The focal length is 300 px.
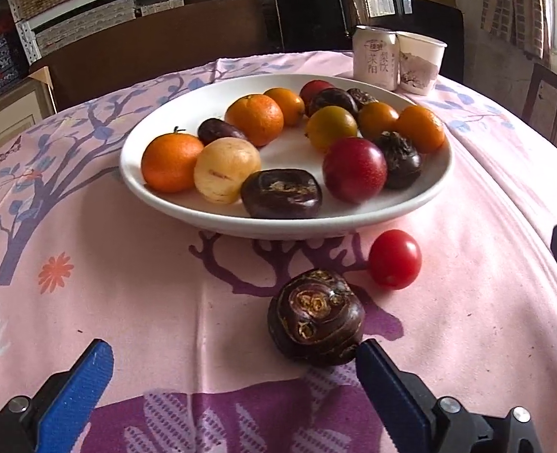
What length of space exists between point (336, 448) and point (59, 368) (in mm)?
140

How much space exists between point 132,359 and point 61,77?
115.4 centimetres

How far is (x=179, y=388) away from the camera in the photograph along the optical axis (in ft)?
0.360

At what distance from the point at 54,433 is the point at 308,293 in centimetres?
10.1

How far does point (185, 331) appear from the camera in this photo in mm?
130

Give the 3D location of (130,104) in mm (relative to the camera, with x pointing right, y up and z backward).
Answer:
(-210, 187, -375)

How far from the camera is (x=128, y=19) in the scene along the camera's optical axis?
2.634ft

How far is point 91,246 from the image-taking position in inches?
6.76

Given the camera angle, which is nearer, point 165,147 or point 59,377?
point 59,377

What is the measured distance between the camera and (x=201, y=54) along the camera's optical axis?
93.7 cm

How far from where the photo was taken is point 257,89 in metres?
0.305

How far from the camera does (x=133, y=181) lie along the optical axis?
0.534 ft

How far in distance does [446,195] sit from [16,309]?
0.319 metres

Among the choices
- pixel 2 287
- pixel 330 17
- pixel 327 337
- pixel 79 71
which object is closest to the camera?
pixel 327 337

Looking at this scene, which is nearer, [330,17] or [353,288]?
[353,288]

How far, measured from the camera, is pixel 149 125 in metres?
0.237

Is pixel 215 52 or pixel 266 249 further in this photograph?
pixel 215 52

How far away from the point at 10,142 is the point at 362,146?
0.599 m

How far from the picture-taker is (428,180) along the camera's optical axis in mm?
177

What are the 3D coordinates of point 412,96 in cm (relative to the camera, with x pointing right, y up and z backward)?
(18.8, 18.0, -35.3)

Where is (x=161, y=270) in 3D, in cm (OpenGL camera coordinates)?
(-6.6, -2.4, -15.7)

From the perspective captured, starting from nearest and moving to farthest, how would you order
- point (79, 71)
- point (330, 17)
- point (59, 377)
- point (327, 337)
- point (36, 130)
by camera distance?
point (59, 377) → point (327, 337) → point (36, 130) → point (79, 71) → point (330, 17)

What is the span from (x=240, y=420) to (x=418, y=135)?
20.4cm
